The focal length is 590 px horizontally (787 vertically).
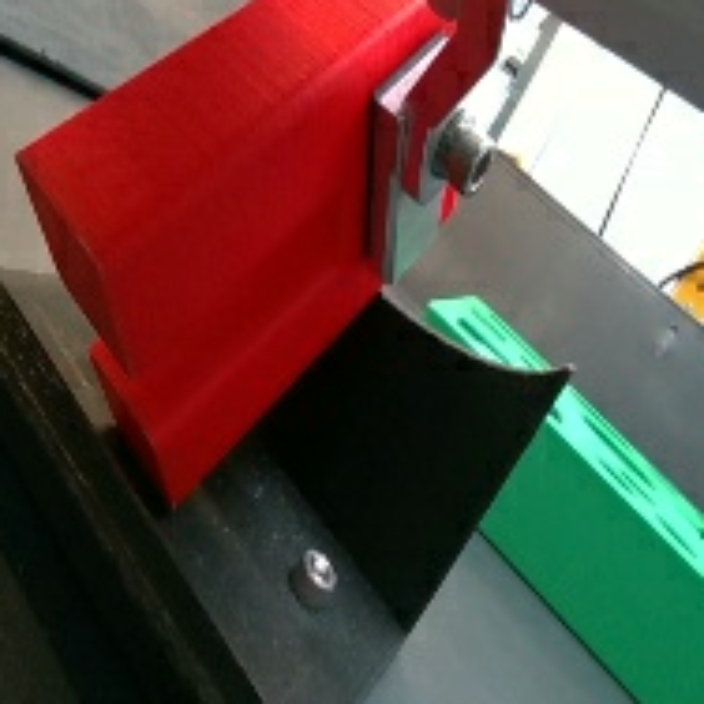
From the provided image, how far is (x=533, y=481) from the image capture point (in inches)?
10.43

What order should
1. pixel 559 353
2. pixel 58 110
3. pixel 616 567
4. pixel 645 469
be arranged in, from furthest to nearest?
pixel 559 353 > pixel 645 469 > pixel 58 110 > pixel 616 567

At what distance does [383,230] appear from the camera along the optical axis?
4.92 inches

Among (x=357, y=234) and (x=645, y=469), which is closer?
(x=357, y=234)

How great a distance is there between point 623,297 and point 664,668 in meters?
0.345

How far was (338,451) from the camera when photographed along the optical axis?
168mm

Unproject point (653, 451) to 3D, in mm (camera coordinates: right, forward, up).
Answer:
(262, 522, -64)

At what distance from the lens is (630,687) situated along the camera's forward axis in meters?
0.258

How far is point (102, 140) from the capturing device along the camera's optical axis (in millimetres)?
86

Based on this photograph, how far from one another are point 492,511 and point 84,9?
1.016ft

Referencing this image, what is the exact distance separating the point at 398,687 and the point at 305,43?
12.2 cm

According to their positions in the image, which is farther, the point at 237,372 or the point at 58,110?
the point at 58,110

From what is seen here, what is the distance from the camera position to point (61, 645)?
0.098 m

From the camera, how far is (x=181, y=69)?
9.5cm

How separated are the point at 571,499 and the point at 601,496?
0.48 inches

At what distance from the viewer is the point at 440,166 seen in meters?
0.112

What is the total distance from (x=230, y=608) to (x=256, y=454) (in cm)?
5.2

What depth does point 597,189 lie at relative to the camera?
659 millimetres

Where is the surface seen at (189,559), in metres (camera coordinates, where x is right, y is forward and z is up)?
(-0.034, 0.123, -0.033)

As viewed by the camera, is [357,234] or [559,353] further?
[559,353]

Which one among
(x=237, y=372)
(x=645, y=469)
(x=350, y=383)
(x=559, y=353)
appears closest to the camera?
(x=237, y=372)

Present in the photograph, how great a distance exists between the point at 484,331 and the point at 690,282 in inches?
13.48

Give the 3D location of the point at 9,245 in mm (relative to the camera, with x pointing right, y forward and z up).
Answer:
(-105, 172, 24)
